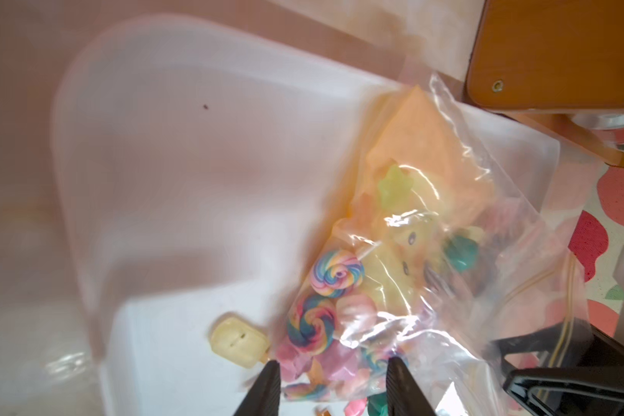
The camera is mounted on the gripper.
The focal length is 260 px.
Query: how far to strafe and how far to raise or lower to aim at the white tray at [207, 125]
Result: 4.0 cm to the left, then 7.7 cm up
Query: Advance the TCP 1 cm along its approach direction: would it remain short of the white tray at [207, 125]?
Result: Yes
